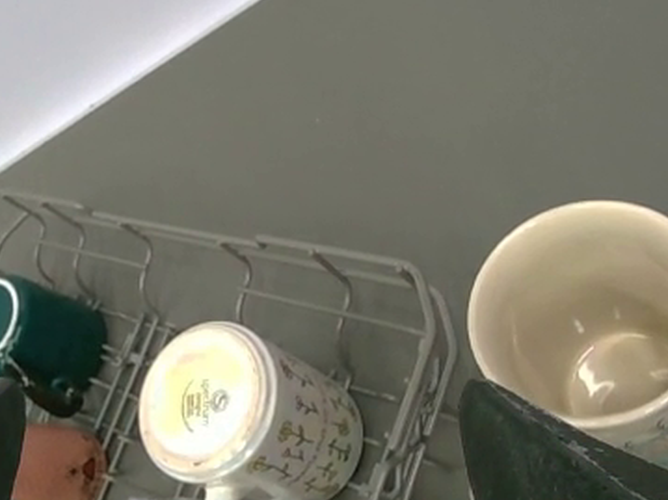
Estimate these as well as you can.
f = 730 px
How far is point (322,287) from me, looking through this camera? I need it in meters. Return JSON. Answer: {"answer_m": 0.520}
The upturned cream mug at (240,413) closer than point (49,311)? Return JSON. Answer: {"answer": true}
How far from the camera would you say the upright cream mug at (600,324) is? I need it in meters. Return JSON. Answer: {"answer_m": 0.400}
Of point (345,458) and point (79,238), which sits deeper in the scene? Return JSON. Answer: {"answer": "point (79,238)"}
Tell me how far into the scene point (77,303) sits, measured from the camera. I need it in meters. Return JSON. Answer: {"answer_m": 0.585}
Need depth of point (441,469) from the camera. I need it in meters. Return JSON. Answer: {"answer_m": 0.429}
